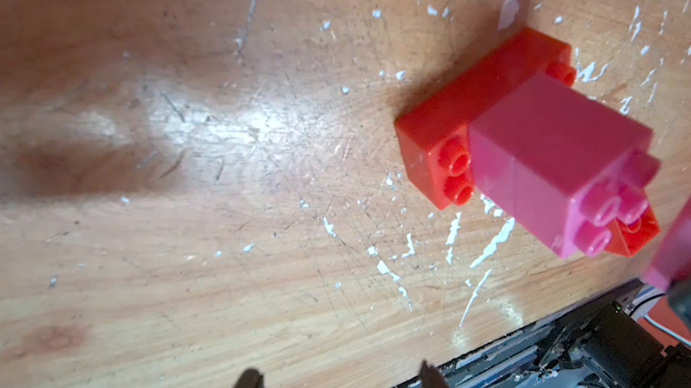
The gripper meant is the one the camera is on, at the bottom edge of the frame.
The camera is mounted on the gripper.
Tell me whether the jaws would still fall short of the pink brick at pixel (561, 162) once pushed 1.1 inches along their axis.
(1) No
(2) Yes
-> (2)
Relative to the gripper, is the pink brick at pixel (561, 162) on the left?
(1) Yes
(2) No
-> (2)
